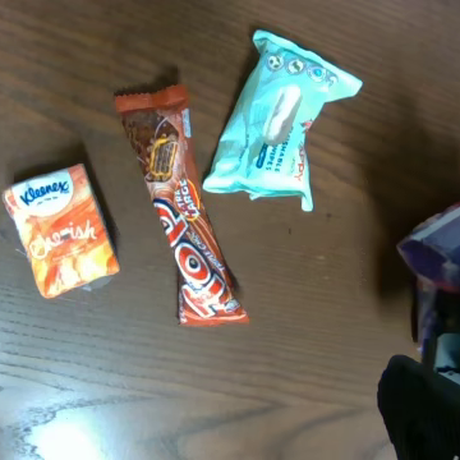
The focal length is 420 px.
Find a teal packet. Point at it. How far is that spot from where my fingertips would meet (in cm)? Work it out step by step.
Where the fingertips would meet: pixel (177, 378), depth ≈ 9.5 cm
Teal packet: pixel (295, 82), depth ≈ 28.3 cm
Ahead = object depth − fingertip depth = 28.3 − 9.5 = 18.8 cm
Right of the fingertips ≈ 7.9 cm
Down from the fingertips ≈ -13.5 cm
Straight-line distance = √(ahead² + right² + down²) = √(18.8² + 7.9² + (-13.5)²) = 24.5 cm
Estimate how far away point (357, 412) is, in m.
0.368
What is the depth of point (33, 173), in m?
0.281
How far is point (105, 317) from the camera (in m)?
0.302
